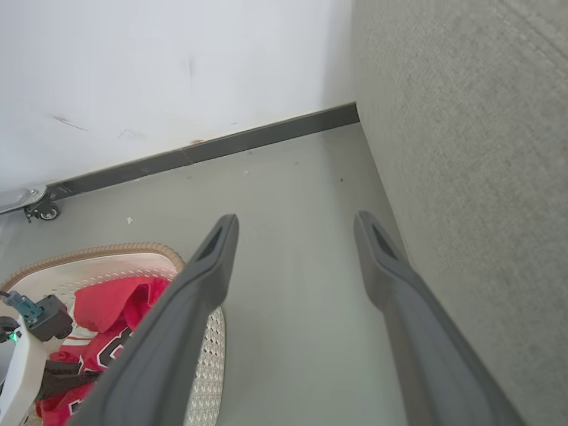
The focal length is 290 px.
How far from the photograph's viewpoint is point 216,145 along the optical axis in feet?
1.84

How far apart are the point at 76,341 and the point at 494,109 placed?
466mm

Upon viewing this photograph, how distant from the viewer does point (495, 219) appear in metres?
0.13

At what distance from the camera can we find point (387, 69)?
245 mm

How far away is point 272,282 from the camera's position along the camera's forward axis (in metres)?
0.43

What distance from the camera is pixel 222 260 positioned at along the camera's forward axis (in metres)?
0.09

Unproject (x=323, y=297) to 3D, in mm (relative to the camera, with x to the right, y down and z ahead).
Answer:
(54, 118, 398)

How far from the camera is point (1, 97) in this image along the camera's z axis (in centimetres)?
45.2

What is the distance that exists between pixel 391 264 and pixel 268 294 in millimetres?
356

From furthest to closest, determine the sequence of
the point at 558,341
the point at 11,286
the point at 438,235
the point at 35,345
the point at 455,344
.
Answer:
the point at 11,286 > the point at 35,345 > the point at 438,235 > the point at 558,341 > the point at 455,344

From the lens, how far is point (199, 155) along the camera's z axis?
0.57 m

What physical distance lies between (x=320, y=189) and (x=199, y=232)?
0.23 metres

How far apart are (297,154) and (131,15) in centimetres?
32.8

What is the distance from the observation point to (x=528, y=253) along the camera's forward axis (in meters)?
0.12

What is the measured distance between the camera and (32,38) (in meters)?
0.40

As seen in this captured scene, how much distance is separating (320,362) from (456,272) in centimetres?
24.3

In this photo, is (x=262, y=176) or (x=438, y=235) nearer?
(x=438, y=235)

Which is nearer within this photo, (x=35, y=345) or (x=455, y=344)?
(x=455, y=344)

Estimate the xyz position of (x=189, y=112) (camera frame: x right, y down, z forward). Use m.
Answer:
(-0.162, -0.172, 0.502)

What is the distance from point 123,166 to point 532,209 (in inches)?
25.03

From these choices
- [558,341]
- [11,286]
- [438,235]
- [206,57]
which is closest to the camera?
[558,341]

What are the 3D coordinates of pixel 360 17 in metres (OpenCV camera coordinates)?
(0.080, -0.205, 0.314)

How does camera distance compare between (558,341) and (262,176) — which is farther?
(262,176)
